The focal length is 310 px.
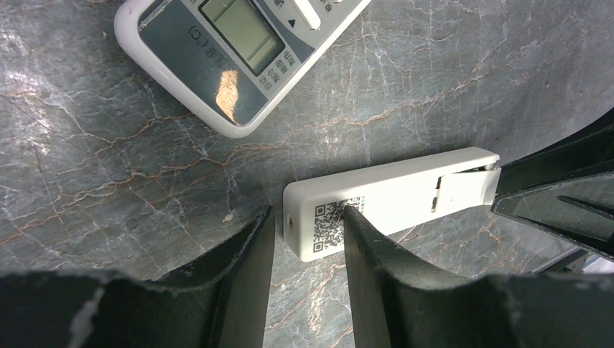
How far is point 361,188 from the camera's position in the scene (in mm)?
150

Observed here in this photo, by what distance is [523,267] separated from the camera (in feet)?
1.225

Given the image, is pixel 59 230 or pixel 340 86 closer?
pixel 59 230

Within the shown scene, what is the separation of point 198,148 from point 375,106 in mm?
92

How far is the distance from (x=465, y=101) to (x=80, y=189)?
210 millimetres

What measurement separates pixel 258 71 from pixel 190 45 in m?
0.023

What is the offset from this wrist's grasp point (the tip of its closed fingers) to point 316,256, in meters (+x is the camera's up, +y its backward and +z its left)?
(-0.021, -0.002, -0.004)

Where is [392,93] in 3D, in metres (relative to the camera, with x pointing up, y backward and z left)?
(0.044, -0.167, -0.043)

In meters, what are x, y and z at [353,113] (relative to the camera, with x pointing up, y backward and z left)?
(0.031, -0.158, -0.021)

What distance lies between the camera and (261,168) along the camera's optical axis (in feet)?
0.464

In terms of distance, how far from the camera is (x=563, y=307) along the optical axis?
33 mm

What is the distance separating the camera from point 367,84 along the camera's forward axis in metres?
0.156

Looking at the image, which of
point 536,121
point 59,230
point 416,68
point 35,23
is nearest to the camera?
point 35,23

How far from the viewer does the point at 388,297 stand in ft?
0.203

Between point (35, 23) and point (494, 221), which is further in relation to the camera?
point (494, 221)

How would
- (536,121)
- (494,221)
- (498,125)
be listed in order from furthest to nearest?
1. (494,221)
2. (536,121)
3. (498,125)

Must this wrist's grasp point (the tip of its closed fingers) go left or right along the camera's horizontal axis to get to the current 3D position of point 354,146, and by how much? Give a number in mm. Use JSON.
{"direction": "right", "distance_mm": 24}

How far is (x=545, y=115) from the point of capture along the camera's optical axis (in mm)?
268

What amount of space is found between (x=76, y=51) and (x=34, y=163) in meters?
0.038

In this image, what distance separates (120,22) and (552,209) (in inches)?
9.17

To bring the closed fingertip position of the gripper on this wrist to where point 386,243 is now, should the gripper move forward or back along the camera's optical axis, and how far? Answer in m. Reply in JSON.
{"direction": "back", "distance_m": 0.050}

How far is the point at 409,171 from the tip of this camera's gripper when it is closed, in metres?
0.063

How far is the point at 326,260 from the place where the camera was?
18.6cm

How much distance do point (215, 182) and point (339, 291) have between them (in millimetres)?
117

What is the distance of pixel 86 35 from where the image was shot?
0.094 m

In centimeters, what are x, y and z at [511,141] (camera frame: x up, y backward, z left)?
(2.7, -25.3, -16.2)

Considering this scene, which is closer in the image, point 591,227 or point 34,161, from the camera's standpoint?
point 34,161
